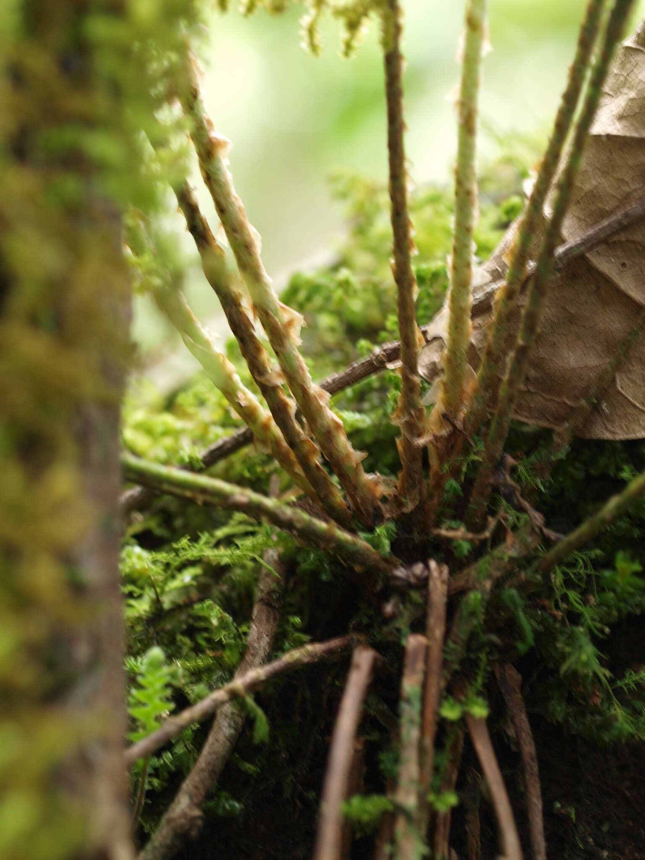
how wide would u say the thin brown stick at (x=260, y=363) is
(Unit: mm) Digits only.
Answer: 3
Give me the range from the camera to the scaly stem at (x=276, y=312). (Unit: mm) Digits only.
Answer: 138
